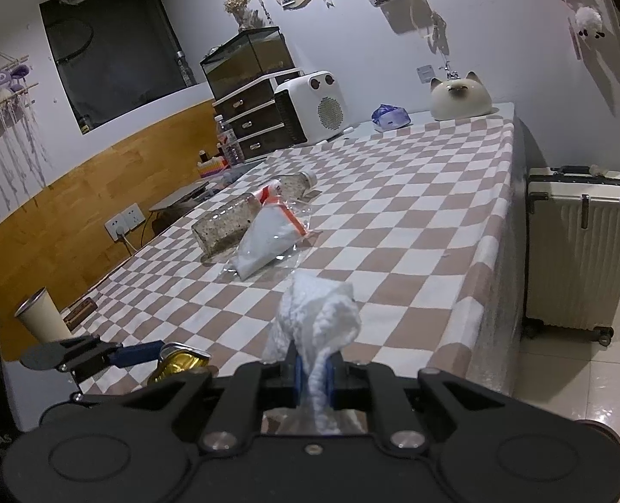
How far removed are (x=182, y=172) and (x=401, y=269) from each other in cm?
131.4

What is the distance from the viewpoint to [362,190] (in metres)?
0.49

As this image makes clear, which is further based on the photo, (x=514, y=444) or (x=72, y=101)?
(x=72, y=101)

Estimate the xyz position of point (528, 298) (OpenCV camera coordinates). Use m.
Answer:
(0.707, 0.144, 0.854)

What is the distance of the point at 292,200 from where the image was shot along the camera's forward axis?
20.71 inches

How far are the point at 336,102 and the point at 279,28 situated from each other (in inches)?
18.13

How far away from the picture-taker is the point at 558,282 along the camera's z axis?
75.3 centimetres

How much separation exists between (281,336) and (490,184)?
34.0cm

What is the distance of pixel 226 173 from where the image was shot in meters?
1.20

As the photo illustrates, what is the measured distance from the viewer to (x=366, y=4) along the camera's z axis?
2.703 ft

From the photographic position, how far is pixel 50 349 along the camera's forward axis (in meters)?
0.19

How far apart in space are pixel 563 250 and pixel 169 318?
952mm

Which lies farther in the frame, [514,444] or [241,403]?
[241,403]

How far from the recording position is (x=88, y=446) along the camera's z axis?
0.138 ft

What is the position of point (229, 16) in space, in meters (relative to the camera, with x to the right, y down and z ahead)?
(-0.359, -1.043, 1.101)

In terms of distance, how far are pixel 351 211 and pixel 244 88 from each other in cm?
86.7

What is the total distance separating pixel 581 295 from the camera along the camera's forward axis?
714 millimetres

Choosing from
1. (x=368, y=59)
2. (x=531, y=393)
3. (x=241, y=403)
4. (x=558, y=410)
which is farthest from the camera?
(x=368, y=59)

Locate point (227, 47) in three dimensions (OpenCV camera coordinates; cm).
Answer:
(-31.4, -77.5, 100.4)

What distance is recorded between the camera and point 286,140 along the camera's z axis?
42.96 inches

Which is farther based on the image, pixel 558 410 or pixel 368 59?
pixel 368 59

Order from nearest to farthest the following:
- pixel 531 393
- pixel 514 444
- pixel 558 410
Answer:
1. pixel 514 444
2. pixel 558 410
3. pixel 531 393

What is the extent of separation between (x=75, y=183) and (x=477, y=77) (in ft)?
4.59
